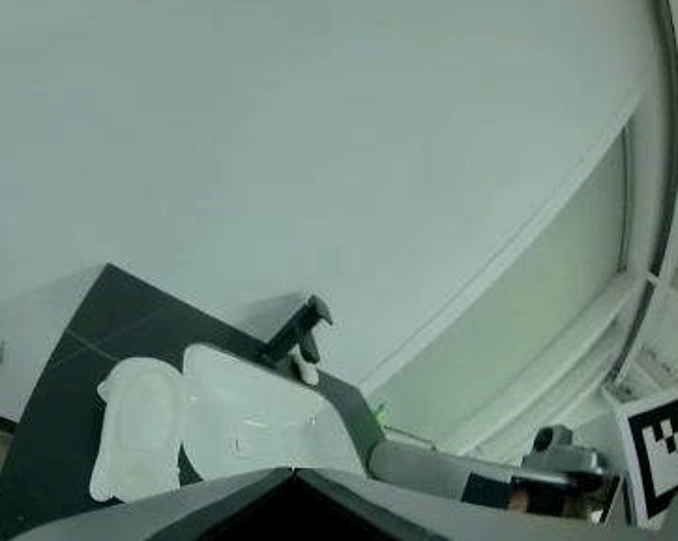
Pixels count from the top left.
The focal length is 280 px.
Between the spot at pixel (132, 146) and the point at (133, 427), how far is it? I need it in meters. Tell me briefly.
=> Approximately 0.42 m.
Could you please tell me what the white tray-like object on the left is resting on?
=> The dark tiled counter
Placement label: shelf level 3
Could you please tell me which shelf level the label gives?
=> The label gives shelf level 3.
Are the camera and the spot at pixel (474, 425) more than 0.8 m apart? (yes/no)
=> Yes
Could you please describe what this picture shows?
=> A wide-angle view shows a white basin with a black tap on a dark tiled counter, with a white tray-like object beside it, a pale wall behind and part of a gripper along the bottom edge.
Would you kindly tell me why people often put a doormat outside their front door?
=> It lets people wipe their shoes so that less dirt gets into the home.
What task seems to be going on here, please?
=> It may be a task at a washbasin, though the exact action isn't clear.
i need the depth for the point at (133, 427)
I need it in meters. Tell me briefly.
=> It's roughly 0.20 m from the lens.
